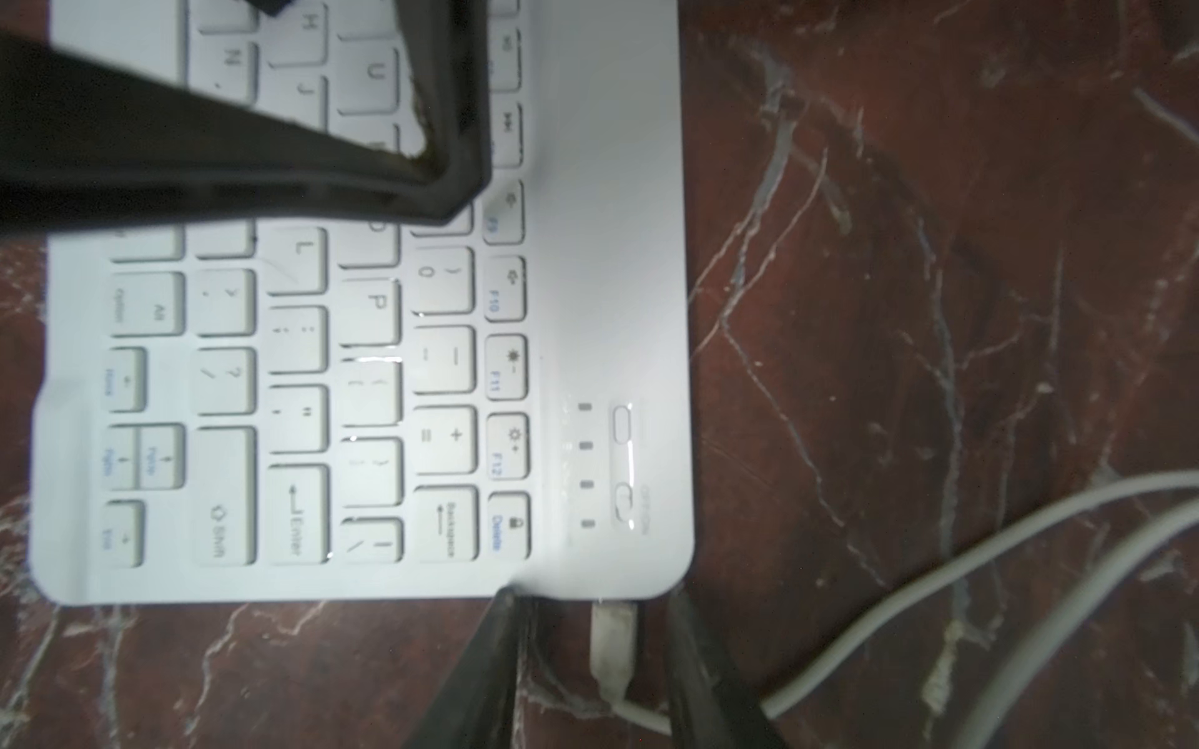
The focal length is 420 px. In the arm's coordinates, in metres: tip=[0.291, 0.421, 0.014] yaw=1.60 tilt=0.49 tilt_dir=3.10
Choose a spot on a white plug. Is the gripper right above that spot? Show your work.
White plug: at (613, 643)
Spot straight below the gripper: (591, 608)
Offset right in the image ≈ 0.005 m
Offset up in the image ≈ -0.006 m
Image right, in the arm's axes = (cos(yaw), sin(yaw)) = (cos(1.60), sin(1.60)) = (-0.029, 1.000)
Image up, in the arm's axes = (-sin(yaw), cos(yaw)) = (-1.000, -0.029)
Move = offset right · image right + offset up · image up = 0.005 · (-0.029, 1.000) + (-0.006) · (-1.000, -0.029) = (0.006, 0.005) m
New position = tip + move = (0.291, 0.421) + (0.006, 0.005) = (0.297, 0.426) m
Length of the move = √(0.006² + 0.005²) = 0.008 m
Lined up (within 0.02 m)? 0.008 < 0.02, so yes
